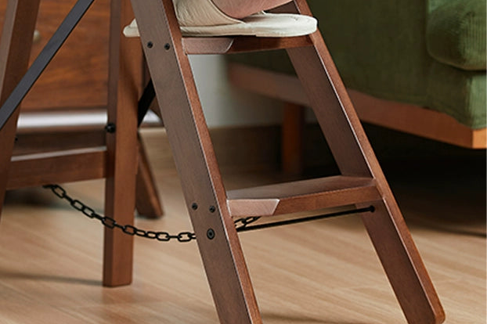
1. Distance of the wooden step stool at x=178, y=98 relative to the stool leg at x=184, y=124?
Going straight from the stool leg at x=184, y=124 to the wooden step stool at x=178, y=98 covers 0.03 meters.
